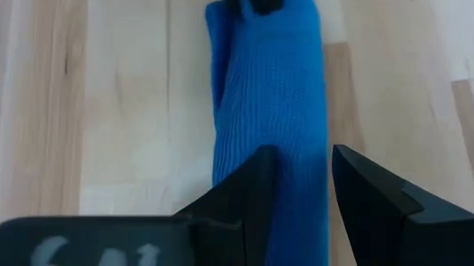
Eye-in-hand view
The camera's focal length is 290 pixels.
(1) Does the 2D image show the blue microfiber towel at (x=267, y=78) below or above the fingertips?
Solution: The blue microfiber towel at (x=267, y=78) appears above the fingertips in the 2D image.
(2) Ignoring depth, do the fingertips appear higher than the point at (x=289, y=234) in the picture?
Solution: Yes.
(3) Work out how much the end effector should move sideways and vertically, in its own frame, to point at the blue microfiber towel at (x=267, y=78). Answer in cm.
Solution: Move the gripper 1.3 centimeters left and 2.6 centimeters up.
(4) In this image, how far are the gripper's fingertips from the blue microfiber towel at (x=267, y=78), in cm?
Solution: Around 3.5 centimeters, I'd say.
